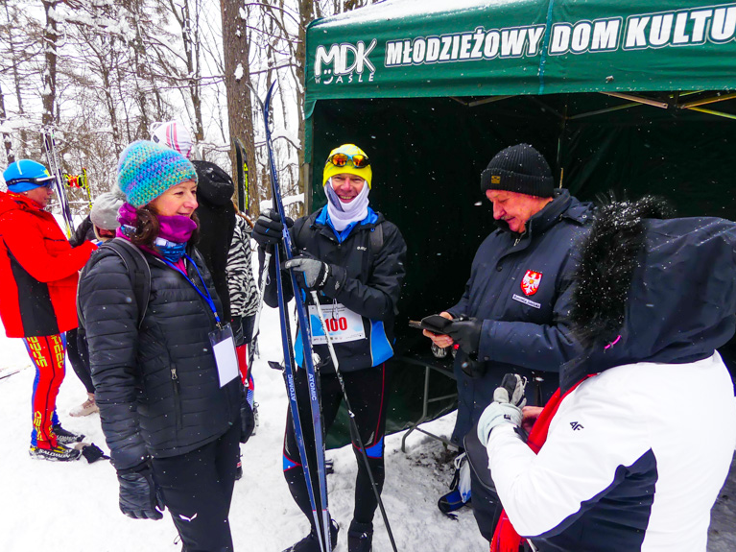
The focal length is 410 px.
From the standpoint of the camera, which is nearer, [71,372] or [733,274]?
[733,274]

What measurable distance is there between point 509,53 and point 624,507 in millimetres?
1833

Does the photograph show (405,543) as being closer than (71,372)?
Yes

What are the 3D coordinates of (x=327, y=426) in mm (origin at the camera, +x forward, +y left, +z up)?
(2276, 223, -832)

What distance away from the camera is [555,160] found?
429cm

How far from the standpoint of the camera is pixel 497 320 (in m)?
1.88

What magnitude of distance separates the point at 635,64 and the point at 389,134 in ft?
5.61

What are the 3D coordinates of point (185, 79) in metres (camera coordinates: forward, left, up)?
(8.47, 3.77, 4.06)

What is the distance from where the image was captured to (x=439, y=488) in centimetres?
291

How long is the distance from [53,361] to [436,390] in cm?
293

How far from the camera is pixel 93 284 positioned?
4.35ft

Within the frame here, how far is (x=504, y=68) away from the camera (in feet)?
6.37

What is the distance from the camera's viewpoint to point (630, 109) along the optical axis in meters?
3.74

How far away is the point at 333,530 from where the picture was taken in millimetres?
2266

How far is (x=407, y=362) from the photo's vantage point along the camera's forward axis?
3355 millimetres

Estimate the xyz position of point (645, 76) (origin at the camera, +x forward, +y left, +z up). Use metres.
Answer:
(1.65, -1.09, 0.79)

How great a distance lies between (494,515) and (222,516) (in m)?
1.08

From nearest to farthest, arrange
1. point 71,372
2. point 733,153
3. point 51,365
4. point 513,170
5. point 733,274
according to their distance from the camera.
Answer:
point 733,274, point 513,170, point 51,365, point 733,153, point 71,372

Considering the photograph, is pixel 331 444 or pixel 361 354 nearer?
pixel 361 354

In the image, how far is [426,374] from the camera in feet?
10.5

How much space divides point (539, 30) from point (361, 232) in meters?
1.22

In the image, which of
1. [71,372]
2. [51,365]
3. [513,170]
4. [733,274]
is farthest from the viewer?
[71,372]

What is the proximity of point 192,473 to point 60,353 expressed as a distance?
203 centimetres
